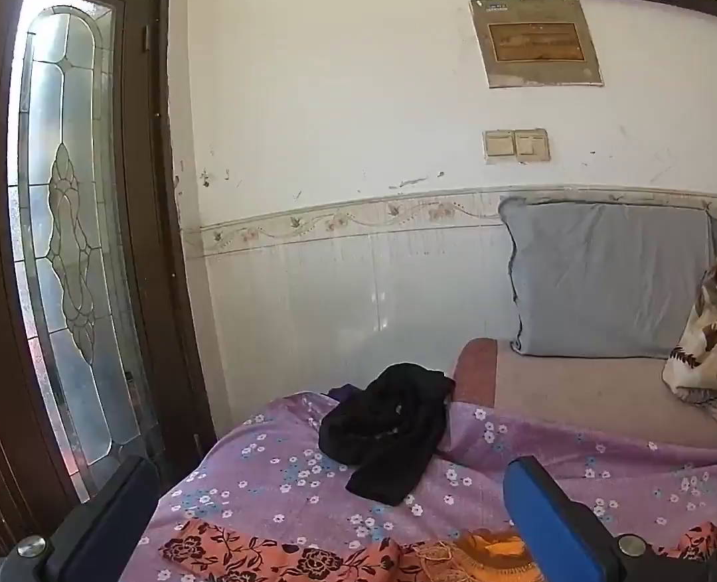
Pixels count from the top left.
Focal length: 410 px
Input: Straight-line distance, the surface at (273, 229) to the surface at (24, 101)?
Output: 835 mm.
Input: Looking at this photo, what's the depth of the surface at (119, 350)?
Output: 986 mm.
Input: How long would a straight line from the surface at (119, 350) to the surface at (172, 498) be?
Output: 486 mm.
